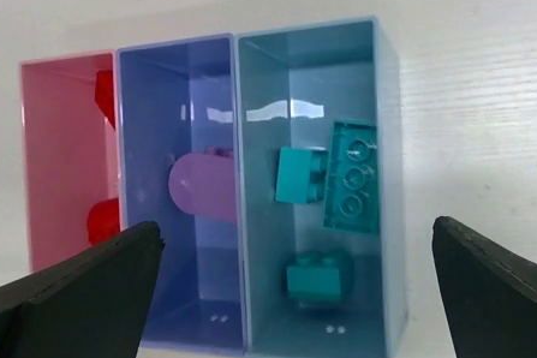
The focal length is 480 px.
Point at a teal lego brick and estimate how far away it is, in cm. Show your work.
Position in the image: (300, 165)
Edge pixels: (299, 203), (304, 149)
Apparent size = sqrt((304 - 299)^2 + (203 - 149)^2) = 54 px
True size ≈ 3.1 cm
Depth = focal length * true size / apparent size = 480 * 3.1 / 54 = 27.6 cm
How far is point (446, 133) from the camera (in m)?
0.279
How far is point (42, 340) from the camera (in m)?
0.085
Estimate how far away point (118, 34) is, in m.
0.351
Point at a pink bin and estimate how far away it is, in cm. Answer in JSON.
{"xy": [71, 139], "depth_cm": 32.3}
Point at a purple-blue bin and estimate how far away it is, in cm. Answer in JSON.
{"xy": [174, 85], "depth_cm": 31.3}
